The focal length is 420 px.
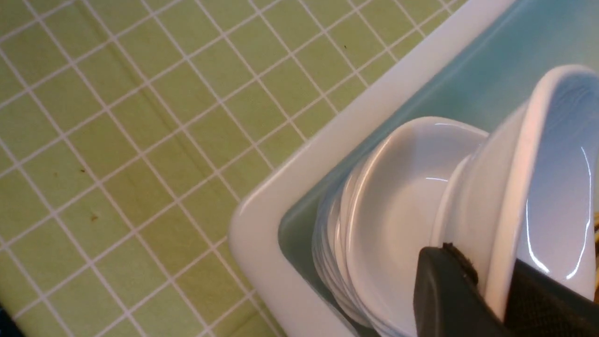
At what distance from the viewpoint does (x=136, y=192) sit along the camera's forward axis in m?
0.34

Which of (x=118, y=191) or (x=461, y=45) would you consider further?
(x=118, y=191)

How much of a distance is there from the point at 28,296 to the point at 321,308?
9.28 inches

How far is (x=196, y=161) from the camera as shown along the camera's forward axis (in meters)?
0.35

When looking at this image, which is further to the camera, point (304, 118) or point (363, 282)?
point (304, 118)

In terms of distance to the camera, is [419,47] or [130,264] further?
[130,264]

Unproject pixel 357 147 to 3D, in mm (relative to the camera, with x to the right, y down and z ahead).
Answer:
(31, -11, 224)

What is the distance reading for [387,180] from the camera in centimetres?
23.9

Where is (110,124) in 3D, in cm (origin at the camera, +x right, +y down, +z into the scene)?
(-15.2, -3.5, 34.4)

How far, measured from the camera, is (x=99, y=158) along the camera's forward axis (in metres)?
0.34

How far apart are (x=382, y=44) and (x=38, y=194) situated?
318 mm

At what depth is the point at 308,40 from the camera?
39.0 cm

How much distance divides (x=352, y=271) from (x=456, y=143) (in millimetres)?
95

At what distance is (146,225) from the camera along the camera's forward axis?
13.06 inches

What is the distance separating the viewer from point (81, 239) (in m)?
0.32

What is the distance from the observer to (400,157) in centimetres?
23.8

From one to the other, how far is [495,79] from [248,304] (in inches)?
12.07

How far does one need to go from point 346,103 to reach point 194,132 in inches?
5.37

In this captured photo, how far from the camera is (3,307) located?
1.004ft

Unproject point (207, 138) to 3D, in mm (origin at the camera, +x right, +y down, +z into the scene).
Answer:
(-77, -25, 354)

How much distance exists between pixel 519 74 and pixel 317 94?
0.20 m
